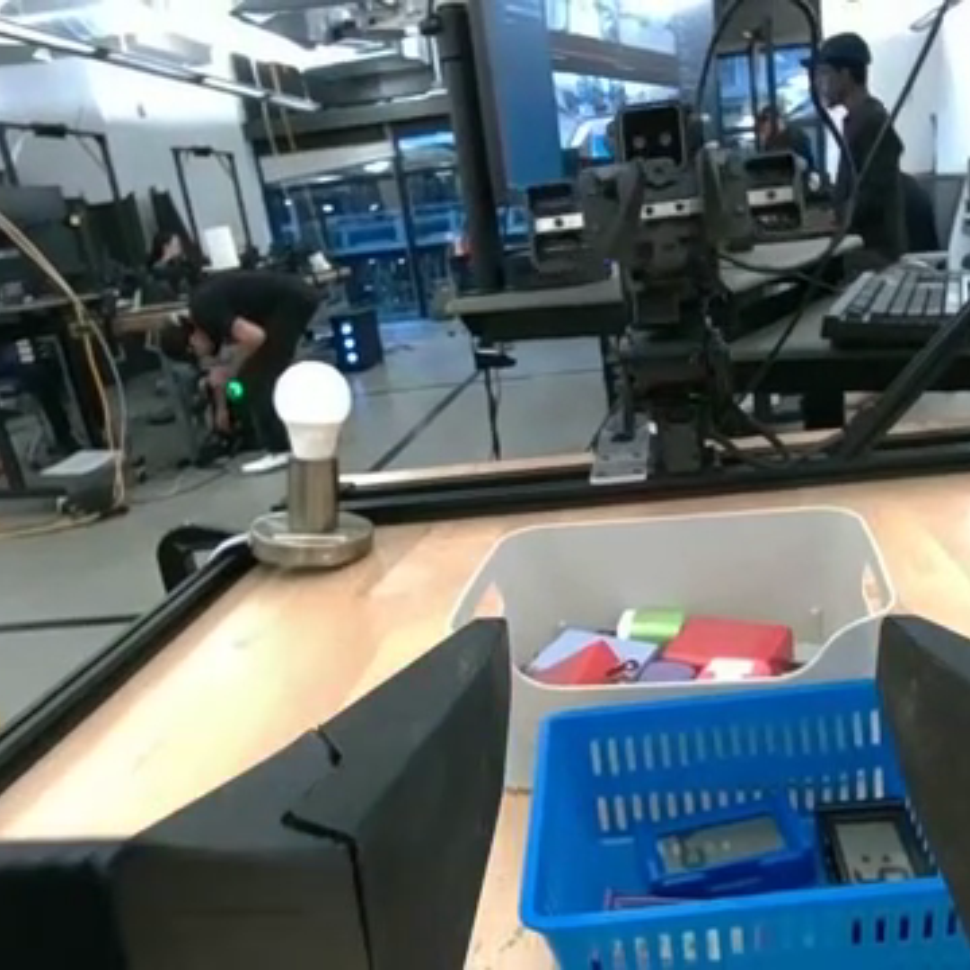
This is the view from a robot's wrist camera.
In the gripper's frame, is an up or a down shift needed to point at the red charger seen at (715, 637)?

Down

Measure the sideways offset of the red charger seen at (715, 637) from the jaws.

Right 4.3 cm

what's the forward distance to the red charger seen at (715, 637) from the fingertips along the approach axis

30.3 cm

